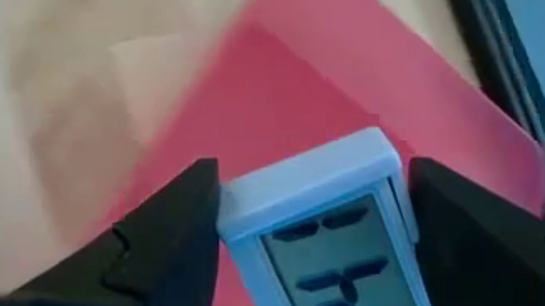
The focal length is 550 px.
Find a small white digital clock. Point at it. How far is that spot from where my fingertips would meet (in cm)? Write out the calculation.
Where the fingertips would meet: pixel (322, 183), depth ≈ 10.9 cm
Small white digital clock: pixel (315, 224), depth ≈ 9.4 cm
Ahead = object depth - fingertip depth = 9.4 - 10.9 = -1.5 cm
Right of the fingertips ≈ -0.3 cm
Down from the fingertips ≈ 0.5 cm
Straight-line distance = √(ahead² + right² + down²) = √((-1.5)² + (-0.3)² + 0.5²) = 1.6 cm
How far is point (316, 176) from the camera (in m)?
0.10
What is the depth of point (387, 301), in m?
0.10
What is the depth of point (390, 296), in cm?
9.7
